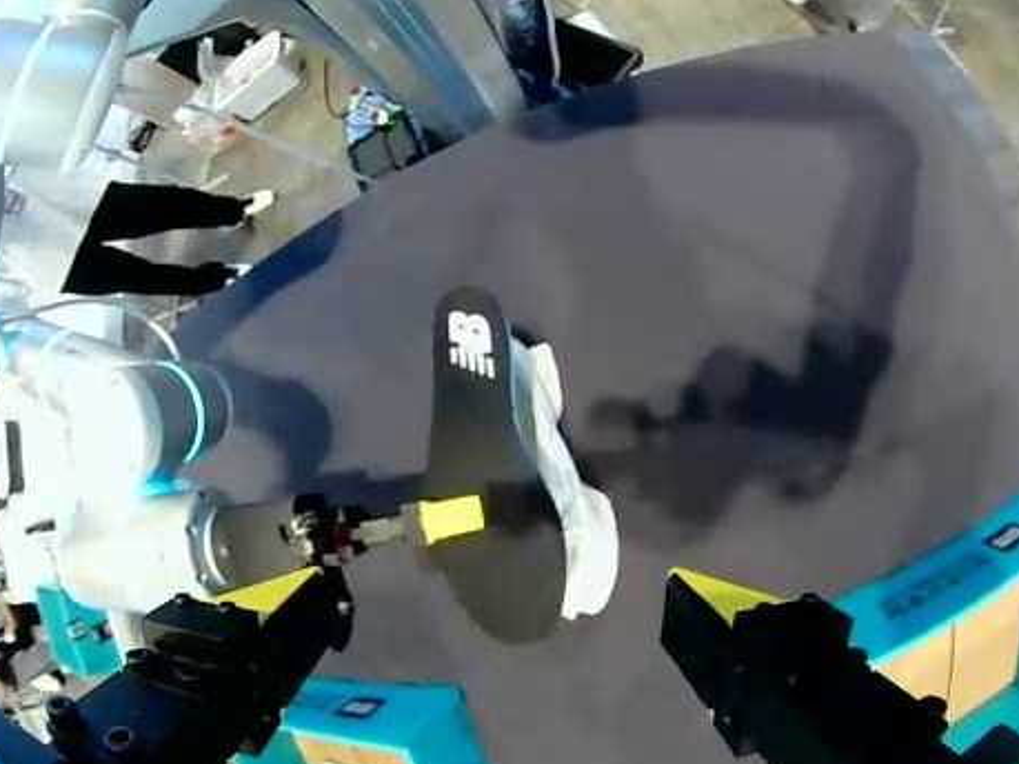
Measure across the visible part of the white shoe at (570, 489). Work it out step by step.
Real size ≈ 27.2 cm
Opposite edges: (538, 344), (598, 610)
Size in the image = √((598 - 538)² + (610 - 344)²) = 273 px
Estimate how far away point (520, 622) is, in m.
0.289
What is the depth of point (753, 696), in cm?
6.1
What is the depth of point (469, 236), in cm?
52.5
